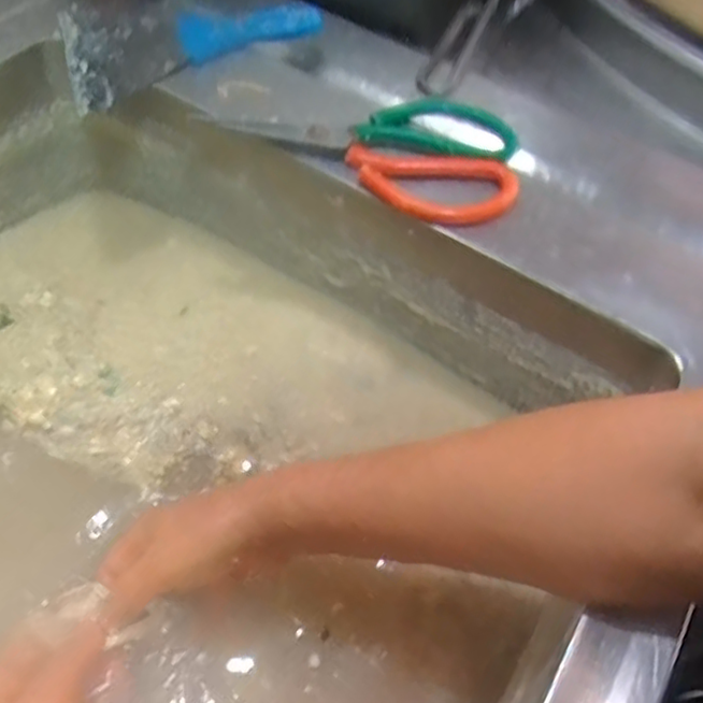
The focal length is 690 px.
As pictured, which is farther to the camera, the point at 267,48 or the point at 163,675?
the point at 267,48

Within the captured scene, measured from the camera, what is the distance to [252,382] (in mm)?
511

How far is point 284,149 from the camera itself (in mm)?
436

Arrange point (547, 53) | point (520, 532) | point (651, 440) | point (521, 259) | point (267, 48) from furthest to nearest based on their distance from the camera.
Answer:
1. point (547, 53)
2. point (267, 48)
3. point (521, 259)
4. point (520, 532)
5. point (651, 440)

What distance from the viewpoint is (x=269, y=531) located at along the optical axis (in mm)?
363

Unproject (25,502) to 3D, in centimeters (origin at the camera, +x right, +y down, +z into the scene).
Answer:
(-21.0, 9.7, 44.2)

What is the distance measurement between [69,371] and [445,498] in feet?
1.02

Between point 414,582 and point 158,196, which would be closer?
point 414,582

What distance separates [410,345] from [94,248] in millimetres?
265

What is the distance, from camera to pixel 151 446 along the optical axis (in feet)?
1.58

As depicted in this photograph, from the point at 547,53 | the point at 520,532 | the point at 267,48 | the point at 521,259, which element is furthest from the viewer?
the point at 547,53

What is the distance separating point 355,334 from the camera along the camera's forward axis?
531 millimetres

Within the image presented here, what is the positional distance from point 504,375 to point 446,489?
7.60 inches

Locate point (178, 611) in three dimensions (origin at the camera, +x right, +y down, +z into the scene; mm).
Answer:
(-105, 158, 417)

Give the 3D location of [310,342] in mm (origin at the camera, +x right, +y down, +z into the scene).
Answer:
(-32, -7, 526)

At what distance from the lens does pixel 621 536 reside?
0.881 ft

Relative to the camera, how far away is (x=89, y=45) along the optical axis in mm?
470

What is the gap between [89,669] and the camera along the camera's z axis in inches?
15.52

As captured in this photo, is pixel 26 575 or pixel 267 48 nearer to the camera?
pixel 26 575

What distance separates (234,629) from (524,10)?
1.952 ft

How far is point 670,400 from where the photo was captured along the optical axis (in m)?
0.27

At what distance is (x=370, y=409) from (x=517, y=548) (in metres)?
0.22

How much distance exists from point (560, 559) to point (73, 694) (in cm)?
26.0
